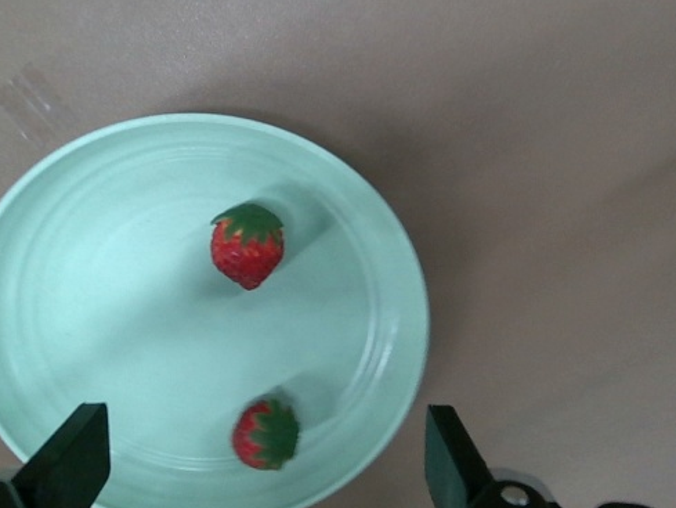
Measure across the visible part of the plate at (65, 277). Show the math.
Actual size ≈ 19.6 cm
Opposite edges: (7, 194), (385, 446)
Size in pixels = √((385 − 7)² + (446 − 194)²) = 454 px
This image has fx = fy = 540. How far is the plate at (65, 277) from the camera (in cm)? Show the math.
Depth = focal length × actual size ÷ size in pixels = 540 × 19.6 ÷ 454 = 23.3 cm
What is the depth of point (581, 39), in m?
0.233
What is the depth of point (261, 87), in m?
0.229
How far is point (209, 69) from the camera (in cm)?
22.5
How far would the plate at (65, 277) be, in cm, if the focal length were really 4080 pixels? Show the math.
Depth = focal length × actual size ÷ size in pixels = 4080 × 19.6 ÷ 454 = 176.1 cm
